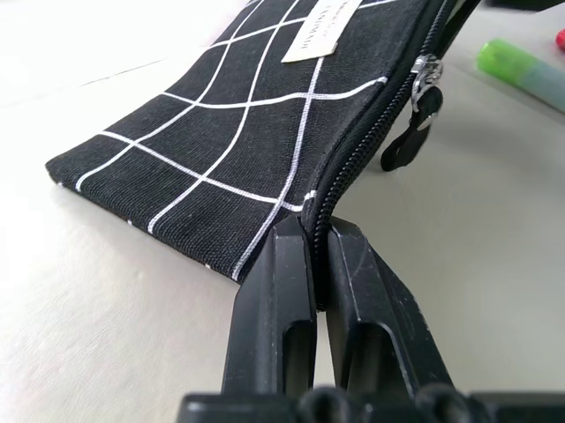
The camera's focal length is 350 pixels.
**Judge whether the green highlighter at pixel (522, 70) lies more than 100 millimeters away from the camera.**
yep

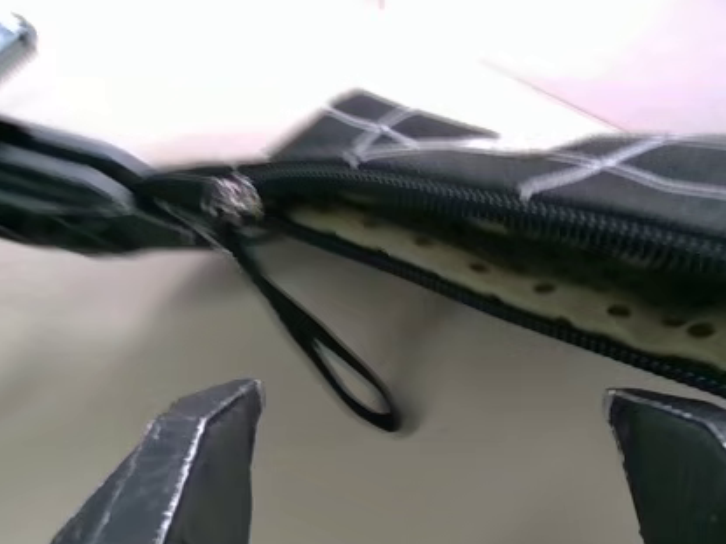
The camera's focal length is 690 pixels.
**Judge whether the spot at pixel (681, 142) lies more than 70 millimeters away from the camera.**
yep

